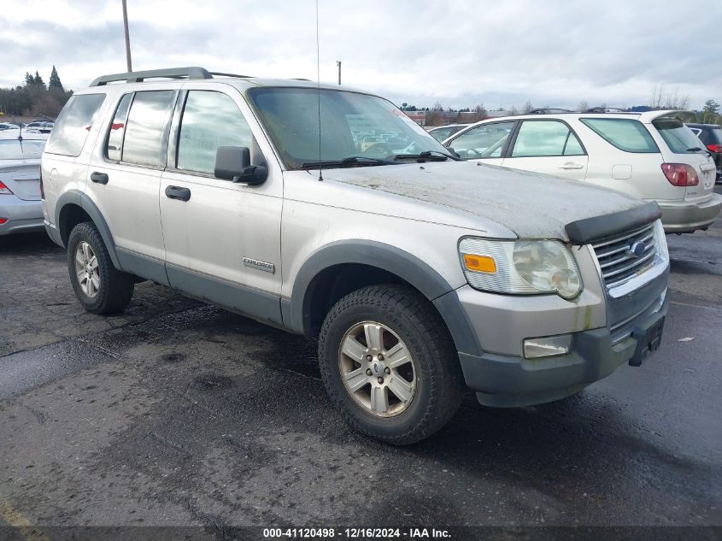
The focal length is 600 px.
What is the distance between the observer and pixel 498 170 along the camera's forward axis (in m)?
3.87

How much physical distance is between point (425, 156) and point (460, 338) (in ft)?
5.79

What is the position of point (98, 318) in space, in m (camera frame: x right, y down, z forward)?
(-2.25, 0.41, 5.15)

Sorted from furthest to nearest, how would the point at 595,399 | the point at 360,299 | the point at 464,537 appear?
the point at 595,399 → the point at 360,299 → the point at 464,537

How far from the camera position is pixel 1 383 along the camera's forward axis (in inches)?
151

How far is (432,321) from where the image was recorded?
277 cm

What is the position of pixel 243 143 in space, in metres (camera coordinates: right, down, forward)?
(-0.72, -0.78, 3.66)

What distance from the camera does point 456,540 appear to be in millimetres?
2371

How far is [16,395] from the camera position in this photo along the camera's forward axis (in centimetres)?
367

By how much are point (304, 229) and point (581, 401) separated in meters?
1.94

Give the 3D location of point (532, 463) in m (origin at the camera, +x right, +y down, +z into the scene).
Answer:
(0.84, 0.94, 2.93)

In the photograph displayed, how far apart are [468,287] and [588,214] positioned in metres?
0.75

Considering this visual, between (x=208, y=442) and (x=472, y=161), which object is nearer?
(x=208, y=442)

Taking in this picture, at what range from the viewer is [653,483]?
2.75 metres

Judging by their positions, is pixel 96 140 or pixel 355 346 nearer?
pixel 355 346

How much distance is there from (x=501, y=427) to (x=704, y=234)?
767 centimetres

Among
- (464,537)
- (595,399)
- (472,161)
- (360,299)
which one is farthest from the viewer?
(472,161)

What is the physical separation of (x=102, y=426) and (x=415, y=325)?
1846 millimetres

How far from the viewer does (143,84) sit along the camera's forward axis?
179 inches

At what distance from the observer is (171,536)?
2.39 metres

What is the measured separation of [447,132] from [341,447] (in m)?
9.76

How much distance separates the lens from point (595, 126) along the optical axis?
7035mm
